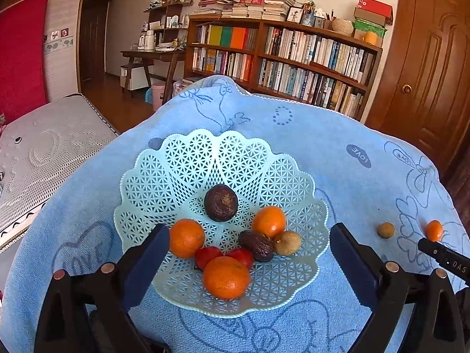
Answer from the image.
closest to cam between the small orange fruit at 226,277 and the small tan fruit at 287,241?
The small orange fruit, I think.
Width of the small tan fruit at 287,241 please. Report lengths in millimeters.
My estimate is 28 mm.
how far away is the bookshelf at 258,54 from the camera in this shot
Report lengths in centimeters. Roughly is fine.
It's roughly 128 cm from the lens.
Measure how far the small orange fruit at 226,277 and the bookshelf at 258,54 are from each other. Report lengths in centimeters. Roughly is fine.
I get 147 cm.
